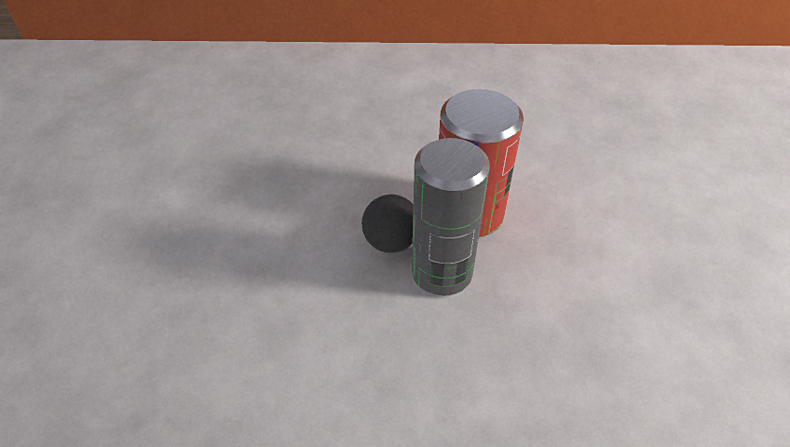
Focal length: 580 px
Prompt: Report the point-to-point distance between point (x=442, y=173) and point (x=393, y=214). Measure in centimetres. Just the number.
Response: 10

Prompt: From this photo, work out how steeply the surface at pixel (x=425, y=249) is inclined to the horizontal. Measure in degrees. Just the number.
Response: 90

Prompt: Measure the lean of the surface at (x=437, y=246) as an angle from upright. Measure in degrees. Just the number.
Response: 0

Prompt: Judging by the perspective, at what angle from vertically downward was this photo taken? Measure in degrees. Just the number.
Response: 41

